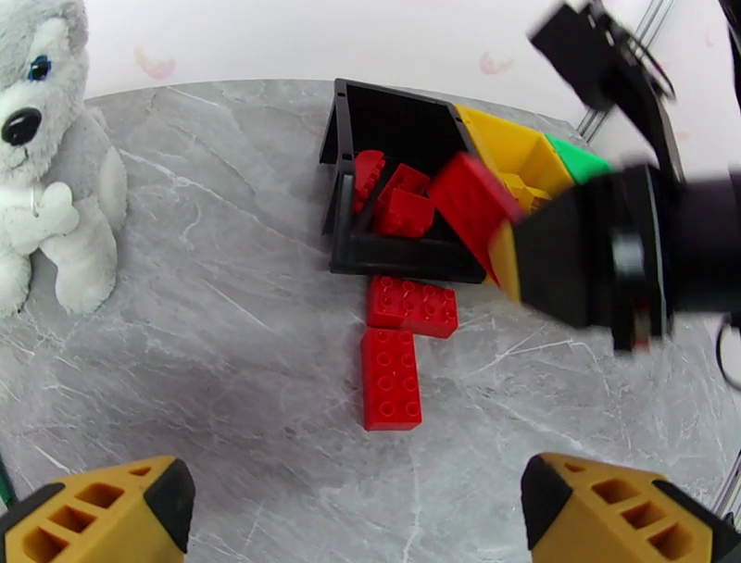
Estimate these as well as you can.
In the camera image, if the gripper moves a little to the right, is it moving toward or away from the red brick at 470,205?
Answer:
toward
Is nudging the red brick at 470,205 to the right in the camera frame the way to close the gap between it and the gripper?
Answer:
no
